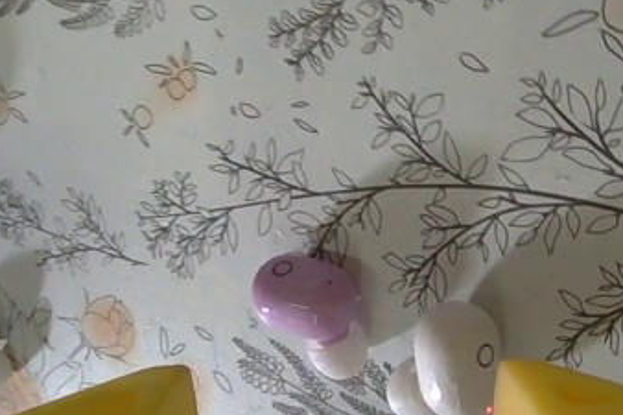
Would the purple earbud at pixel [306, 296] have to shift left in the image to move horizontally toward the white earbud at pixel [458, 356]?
no
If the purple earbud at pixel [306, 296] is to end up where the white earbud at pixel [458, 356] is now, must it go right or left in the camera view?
right
